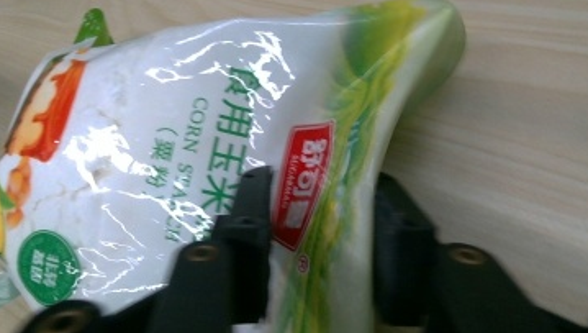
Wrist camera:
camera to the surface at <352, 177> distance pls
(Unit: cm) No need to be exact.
8
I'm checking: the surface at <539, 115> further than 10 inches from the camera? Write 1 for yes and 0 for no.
0
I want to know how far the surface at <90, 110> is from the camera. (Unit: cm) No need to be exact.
11
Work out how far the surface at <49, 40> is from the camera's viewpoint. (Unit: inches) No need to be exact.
10
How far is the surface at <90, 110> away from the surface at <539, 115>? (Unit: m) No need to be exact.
0.15
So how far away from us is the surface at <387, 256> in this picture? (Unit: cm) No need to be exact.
7
